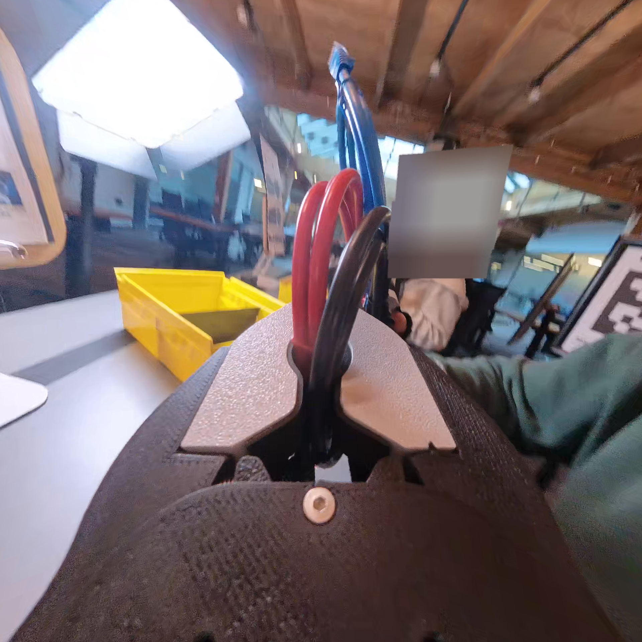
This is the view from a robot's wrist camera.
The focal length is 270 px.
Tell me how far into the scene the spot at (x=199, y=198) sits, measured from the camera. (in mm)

4249 mm

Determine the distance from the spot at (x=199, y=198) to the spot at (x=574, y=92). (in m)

5.187 m

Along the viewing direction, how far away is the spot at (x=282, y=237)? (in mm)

1339 mm

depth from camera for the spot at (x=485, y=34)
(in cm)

287.6 cm

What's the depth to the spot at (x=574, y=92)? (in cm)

329.4 cm

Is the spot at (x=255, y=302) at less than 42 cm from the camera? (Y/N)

N

